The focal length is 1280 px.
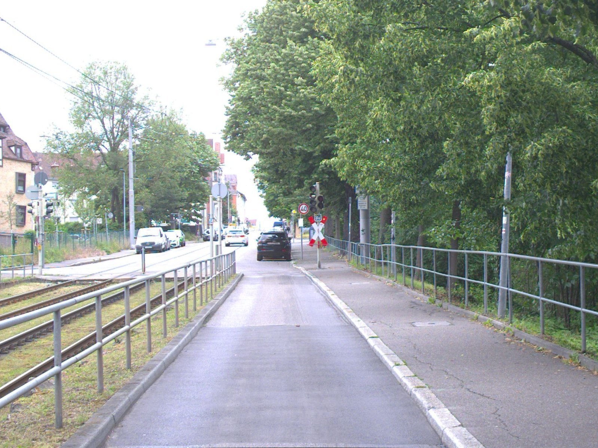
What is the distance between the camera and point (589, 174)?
1216 centimetres

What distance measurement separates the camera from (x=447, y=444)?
29.6 feet

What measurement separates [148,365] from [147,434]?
169 inches

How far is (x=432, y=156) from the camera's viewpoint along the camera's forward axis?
22.2 meters

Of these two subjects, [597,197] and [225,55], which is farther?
[225,55]

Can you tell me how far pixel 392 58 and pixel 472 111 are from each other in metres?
1.83

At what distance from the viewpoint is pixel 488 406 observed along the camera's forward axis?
10.1m

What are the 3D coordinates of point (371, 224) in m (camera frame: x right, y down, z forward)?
(3.53, 0.02, 62.30)

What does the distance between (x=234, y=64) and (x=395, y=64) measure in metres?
49.0

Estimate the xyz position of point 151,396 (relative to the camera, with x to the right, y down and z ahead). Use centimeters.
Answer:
(-129, 151, 1123)

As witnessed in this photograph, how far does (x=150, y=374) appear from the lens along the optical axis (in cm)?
1258

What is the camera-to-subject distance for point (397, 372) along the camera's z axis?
13.3 meters

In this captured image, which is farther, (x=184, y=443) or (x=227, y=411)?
(x=227, y=411)

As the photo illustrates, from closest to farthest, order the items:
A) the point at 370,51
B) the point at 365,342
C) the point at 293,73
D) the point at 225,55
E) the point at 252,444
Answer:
1. the point at 252,444
2. the point at 370,51
3. the point at 365,342
4. the point at 293,73
5. the point at 225,55

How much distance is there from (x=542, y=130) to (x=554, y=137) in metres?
1.29

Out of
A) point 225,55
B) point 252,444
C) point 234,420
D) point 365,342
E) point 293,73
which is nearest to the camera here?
point 252,444

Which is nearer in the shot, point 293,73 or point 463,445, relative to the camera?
point 463,445

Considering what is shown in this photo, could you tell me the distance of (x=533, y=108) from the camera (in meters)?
12.2

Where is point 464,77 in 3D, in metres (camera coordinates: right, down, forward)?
(1.88, -1.65, 14.51)

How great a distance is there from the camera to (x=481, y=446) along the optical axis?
27.3 ft

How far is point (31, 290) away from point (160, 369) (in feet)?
105

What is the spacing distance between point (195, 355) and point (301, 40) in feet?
91.9

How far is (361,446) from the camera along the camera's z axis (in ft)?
29.5
